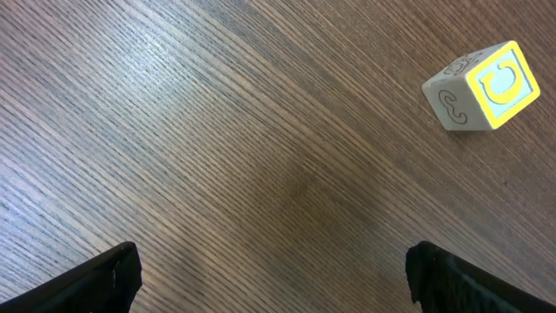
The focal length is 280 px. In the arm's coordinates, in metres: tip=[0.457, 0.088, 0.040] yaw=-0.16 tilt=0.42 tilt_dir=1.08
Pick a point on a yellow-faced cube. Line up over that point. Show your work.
Yellow-faced cube: pixel (482, 87)
Spot straight below the gripper: (262, 216)
Offset right in the image: about 0.095 m
Offset up in the image: about 0.064 m
Image right, in the arm's axes = (cos(yaw), sin(yaw)) = (cos(-0.16), sin(-0.16)) = (0.987, -0.159)
Image up, in the arm's axes = (-sin(yaw), cos(yaw)) = (0.159, 0.987)
Move = offset right * image right + offset up * image up = 0.095 * (0.987, -0.159) + 0.064 * (0.159, 0.987) = (0.104, 0.048) m
Target = tip + move = (0.457, 0.088) + (0.104, 0.048) = (0.561, 0.136) m
Length of the move = sqrt(0.104^2 + 0.048^2) = 0.115 m
Lined up before moving (within 0.02 m)? 0.115 >= 0.02, so no
